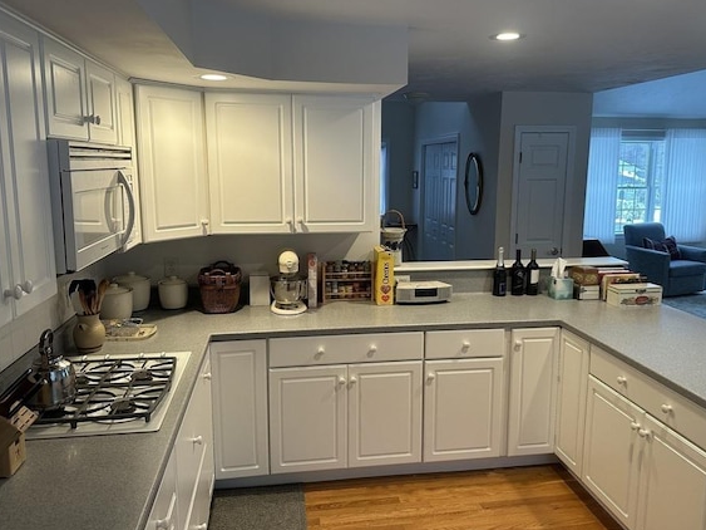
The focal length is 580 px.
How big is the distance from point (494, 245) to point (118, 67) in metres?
4.28

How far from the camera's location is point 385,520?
9.14ft

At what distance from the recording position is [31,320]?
7.32 ft

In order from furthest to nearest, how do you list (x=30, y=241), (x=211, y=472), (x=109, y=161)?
1. (x=211, y=472)
2. (x=109, y=161)
3. (x=30, y=241)

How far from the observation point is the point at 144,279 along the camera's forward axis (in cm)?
312

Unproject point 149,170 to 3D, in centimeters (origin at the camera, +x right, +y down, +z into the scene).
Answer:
(-94, -44, 272)

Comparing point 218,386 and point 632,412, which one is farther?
point 218,386

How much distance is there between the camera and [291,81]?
2737 mm

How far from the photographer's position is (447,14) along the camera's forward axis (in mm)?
2573

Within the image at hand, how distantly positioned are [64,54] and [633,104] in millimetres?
7886

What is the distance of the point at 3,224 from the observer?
1416mm

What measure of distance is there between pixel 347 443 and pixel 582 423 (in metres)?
1.15

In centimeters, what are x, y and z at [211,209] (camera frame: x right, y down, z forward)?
(-73, -29, 300)

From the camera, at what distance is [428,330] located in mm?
2900

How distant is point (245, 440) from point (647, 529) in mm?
1801

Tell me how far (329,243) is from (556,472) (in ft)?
5.87

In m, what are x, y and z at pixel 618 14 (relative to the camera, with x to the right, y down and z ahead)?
(1.19, -1.12, 2.57)

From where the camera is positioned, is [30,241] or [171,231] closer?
[30,241]

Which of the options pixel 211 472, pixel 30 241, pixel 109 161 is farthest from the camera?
pixel 211 472

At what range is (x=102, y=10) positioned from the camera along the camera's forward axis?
1564mm

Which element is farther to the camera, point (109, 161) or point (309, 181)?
point (309, 181)

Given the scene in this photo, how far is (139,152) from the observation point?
8.79ft

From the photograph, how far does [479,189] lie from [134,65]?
4347 millimetres
